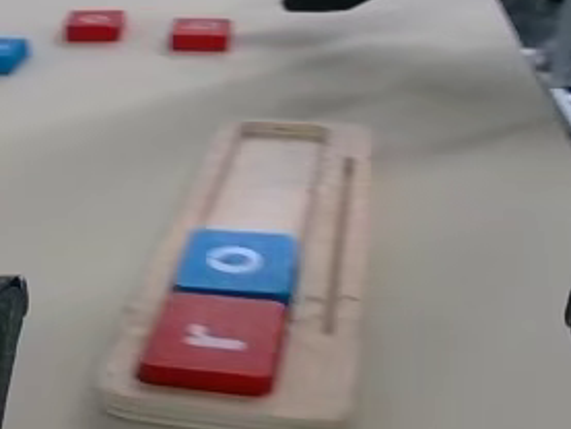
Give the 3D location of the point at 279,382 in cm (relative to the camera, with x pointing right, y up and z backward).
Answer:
(-0.2, -3.8, -17.8)

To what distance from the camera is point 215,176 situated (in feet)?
0.87

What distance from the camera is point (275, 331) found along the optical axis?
0.615 feet

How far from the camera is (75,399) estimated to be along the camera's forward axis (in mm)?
182

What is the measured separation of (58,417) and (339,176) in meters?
0.13

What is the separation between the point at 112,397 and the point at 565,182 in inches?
7.30

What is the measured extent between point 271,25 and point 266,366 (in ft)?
0.96

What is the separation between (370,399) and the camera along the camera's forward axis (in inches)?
7.35

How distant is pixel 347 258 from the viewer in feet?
0.73

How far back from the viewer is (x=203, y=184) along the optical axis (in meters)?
0.26

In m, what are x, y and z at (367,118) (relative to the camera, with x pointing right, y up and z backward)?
(0.032, 0.038, -0.329)

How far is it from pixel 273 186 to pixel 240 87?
10.6 cm

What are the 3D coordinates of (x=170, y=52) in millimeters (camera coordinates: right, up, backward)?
(-57, 79, -402)

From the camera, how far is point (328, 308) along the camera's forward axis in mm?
203

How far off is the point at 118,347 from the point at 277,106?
0.17 meters

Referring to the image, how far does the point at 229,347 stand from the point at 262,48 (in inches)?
9.86

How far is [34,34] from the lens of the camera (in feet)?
1.41

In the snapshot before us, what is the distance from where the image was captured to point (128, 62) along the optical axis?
391 mm
